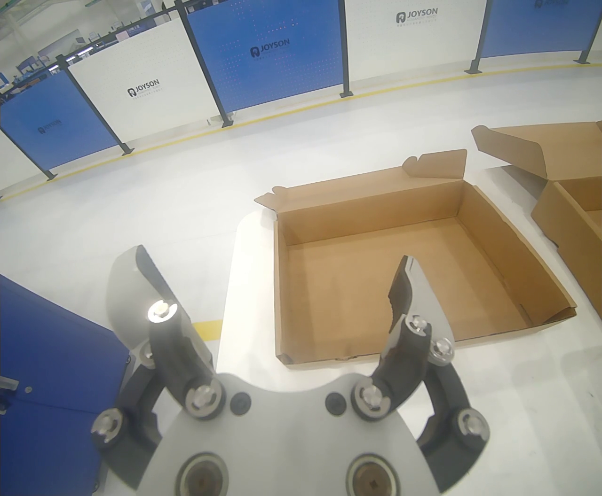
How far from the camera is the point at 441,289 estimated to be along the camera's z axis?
31.1 centimetres

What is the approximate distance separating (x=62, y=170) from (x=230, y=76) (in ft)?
10.537

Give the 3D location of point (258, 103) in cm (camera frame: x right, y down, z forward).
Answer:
(-43.5, -188.1, 288.2)

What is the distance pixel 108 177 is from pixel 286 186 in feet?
8.347

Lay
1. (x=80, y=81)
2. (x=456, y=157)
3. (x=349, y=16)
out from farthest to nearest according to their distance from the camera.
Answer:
(x=80, y=81)
(x=349, y=16)
(x=456, y=157)

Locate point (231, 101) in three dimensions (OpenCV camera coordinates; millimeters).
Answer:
(-775, -1891, 2841)

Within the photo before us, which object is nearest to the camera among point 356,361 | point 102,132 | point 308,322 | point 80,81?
point 356,361

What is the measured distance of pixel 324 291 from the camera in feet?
1.146

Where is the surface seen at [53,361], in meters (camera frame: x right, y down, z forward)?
(-0.933, 0.444, 0.804)

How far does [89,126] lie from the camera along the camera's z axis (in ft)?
9.517

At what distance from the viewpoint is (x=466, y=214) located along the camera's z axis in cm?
35.4

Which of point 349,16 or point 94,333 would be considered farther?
point 349,16

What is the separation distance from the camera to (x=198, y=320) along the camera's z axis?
1282 mm

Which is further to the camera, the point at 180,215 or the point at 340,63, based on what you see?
the point at 340,63

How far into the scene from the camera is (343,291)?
13.45 inches

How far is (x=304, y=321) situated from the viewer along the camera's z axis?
12.81 inches

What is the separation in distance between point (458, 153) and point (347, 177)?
270 millimetres

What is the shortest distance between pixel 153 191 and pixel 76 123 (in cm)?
192.7

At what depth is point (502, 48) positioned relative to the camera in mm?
2313

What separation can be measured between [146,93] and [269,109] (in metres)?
1.563

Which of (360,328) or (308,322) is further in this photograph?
(308,322)

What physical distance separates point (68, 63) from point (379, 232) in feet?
13.098

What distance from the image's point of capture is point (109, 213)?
2.229 meters
